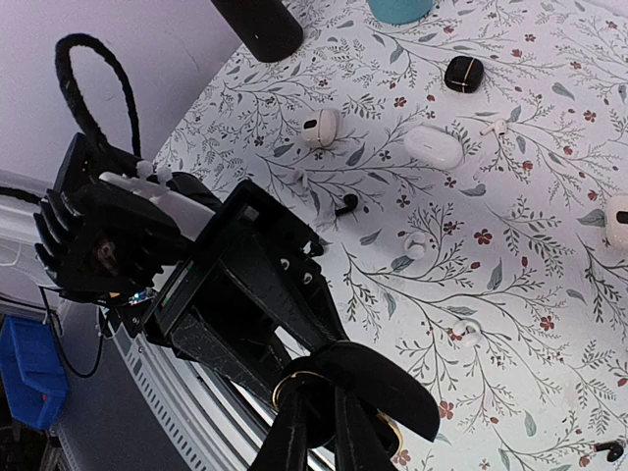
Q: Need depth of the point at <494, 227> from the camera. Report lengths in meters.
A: 0.296
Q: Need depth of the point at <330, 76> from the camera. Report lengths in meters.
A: 0.453
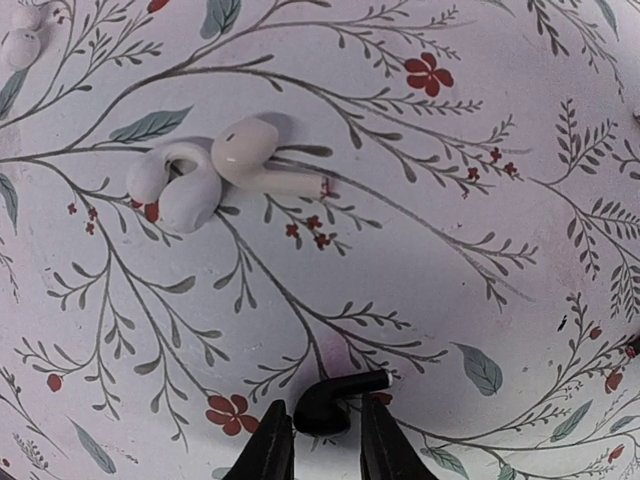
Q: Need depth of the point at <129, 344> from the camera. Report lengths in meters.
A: 0.097
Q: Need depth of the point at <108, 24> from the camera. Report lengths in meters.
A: 0.087
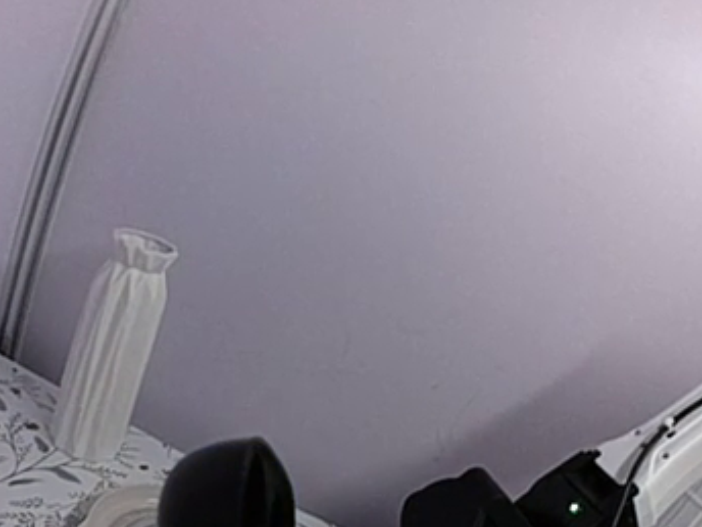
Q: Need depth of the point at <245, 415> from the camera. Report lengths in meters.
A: 0.812
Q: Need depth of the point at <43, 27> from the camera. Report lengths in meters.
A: 0.708
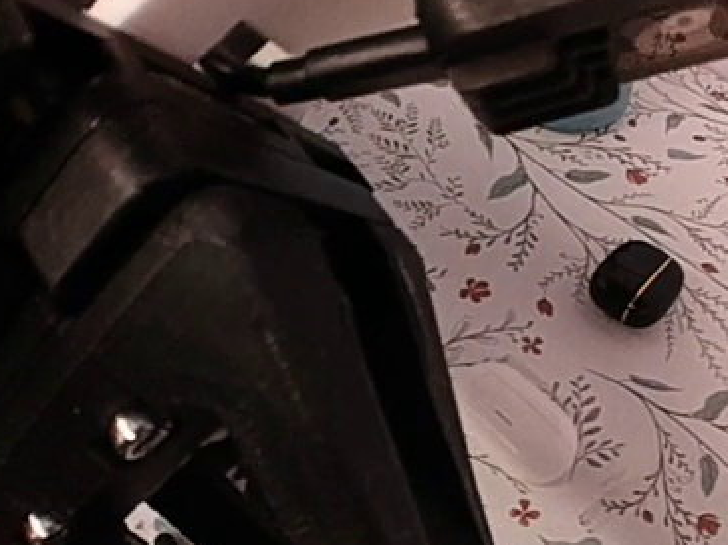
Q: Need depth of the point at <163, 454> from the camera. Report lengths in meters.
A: 0.075
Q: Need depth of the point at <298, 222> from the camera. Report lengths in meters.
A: 0.073
